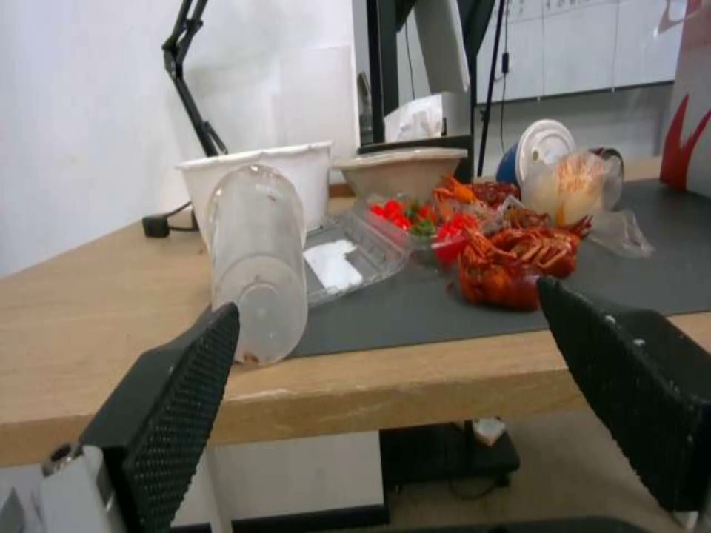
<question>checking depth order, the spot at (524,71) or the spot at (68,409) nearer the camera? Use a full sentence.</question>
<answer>Of the two, the spot at (524,71) and the spot at (68,409), the one nearest the camera is the spot at (68,409).</answer>
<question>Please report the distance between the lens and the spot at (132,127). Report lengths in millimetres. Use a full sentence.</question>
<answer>The image puts the spot at (132,127) at a depth of 801 mm.</answer>
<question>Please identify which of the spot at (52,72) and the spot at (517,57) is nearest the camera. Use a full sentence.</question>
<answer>Looking at the spot at (52,72) and the spot at (517,57), what sits nearer the lens is the spot at (52,72).</answer>
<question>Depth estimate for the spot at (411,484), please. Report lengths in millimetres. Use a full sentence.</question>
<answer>The distance between the camera and the spot at (411,484) comes out to 1155 mm.</answer>
